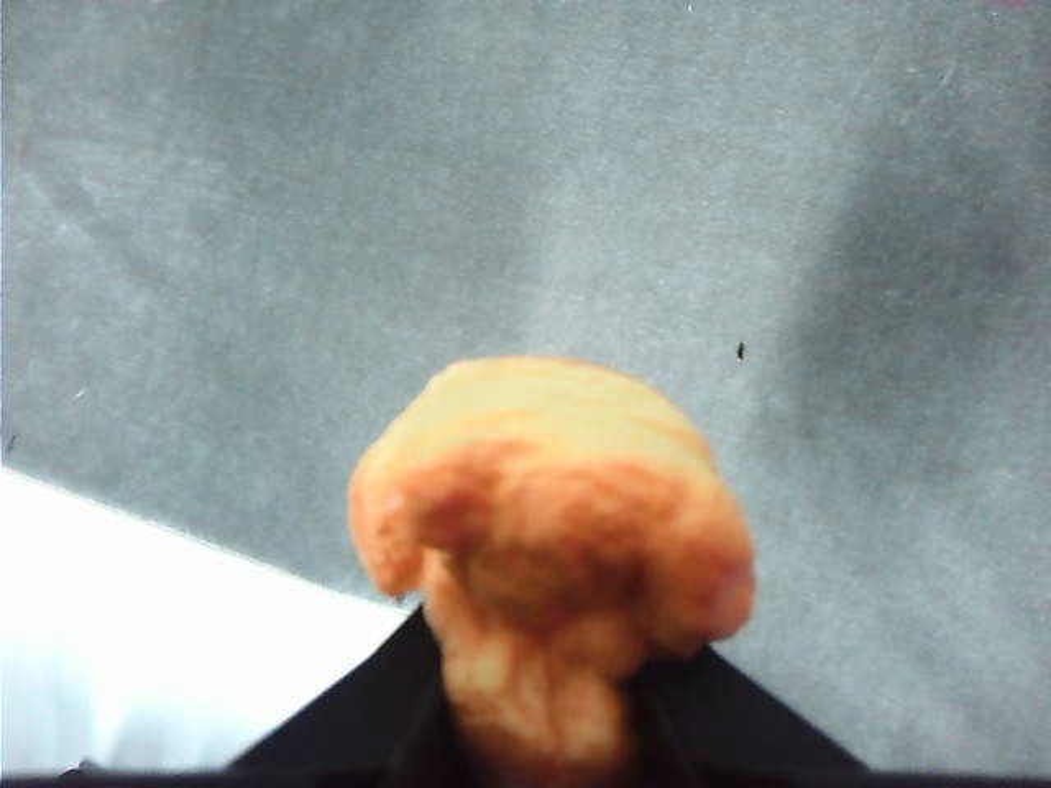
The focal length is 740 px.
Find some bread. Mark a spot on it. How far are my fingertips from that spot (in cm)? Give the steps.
Where the fingertips would meet: at (544, 569), depth ~ 12.3 cm
Bread: at (550, 526), depth ~ 7.8 cm
Ahead = object depth - fingertip depth = 7.8 - 12.3 = -4.5 cm
Right of the fingertips ~ 0.0 cm
Down from the fingertips ~ -1.5 cm
Total distance = sqrt(ahead**2 + right**2 + down**2) = sqrt((-4.5)**2 + 0.0**2 + (-1.5)**2) = 4.7 cm
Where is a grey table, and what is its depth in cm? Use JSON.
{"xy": [493, 197], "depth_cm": 28.0}
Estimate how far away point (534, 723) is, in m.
0.080
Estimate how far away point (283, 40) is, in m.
0.306
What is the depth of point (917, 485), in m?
0.238
